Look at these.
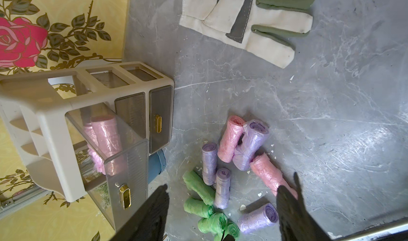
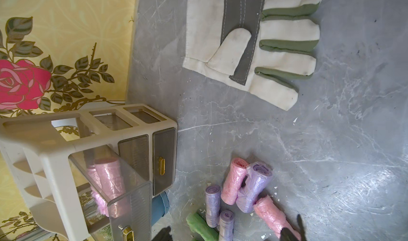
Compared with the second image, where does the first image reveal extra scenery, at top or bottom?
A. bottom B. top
A

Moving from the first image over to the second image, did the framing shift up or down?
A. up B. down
A

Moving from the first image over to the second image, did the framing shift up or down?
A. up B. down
A

